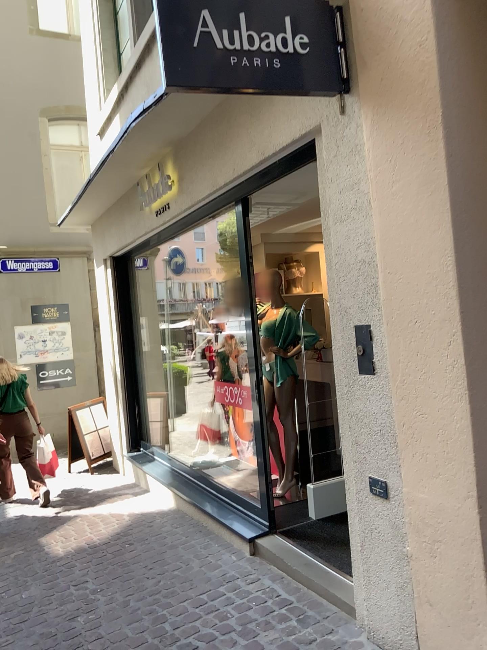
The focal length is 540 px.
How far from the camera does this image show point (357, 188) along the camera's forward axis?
2188 millimetres

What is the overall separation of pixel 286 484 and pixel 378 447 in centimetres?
209

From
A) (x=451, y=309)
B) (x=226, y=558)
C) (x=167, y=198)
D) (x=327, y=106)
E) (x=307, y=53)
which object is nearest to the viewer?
(x=451, y=309)

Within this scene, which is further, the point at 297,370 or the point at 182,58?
the point at 297,370

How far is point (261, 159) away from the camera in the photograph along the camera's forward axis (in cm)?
291

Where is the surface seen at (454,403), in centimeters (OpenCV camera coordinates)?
(70, 27, 180)

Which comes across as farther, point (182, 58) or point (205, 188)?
point (205, 188)

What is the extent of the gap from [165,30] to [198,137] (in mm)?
1684

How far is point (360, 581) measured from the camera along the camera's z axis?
2.40 m

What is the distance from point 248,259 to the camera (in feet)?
12.0

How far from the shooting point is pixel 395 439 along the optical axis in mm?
2115

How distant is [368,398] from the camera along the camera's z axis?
226 cm

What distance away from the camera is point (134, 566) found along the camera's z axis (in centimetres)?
350

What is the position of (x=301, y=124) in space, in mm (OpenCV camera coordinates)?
(269, -931, 2541)

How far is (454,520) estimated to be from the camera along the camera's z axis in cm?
185

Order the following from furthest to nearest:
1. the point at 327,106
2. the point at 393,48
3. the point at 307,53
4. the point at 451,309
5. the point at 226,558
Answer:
the point at 226,558, the point at 327,106, the point at 307,53, the point at 393,48, the point at 451,309

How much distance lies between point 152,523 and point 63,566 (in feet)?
2.60

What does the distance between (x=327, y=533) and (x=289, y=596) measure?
64cm

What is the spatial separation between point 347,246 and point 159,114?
161 cm

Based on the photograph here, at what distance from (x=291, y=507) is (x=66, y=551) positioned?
167 cm

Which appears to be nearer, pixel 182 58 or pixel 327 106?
pixel 182 58

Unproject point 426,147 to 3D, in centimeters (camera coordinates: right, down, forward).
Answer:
(60, -58, 180)

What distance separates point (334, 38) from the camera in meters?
2.18
